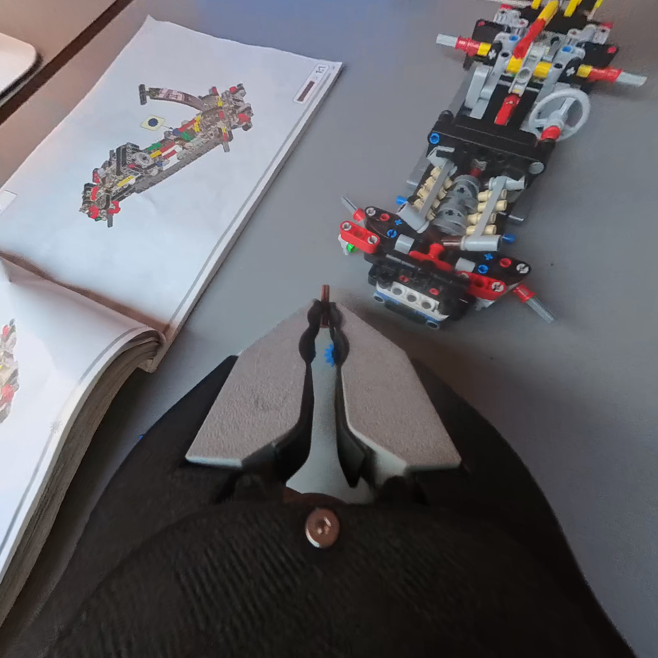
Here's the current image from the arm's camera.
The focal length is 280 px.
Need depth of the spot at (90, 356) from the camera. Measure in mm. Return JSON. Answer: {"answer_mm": 131}
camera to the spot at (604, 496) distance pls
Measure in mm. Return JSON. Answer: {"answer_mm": 128}
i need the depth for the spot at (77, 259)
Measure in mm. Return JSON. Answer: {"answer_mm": 186}
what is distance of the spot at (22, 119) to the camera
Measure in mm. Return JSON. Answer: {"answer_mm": 242}
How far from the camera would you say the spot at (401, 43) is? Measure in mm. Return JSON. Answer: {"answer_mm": 235}
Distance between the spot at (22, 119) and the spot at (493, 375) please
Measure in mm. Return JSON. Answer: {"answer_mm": 416}
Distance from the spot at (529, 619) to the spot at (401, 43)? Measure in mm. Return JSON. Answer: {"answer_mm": 340}
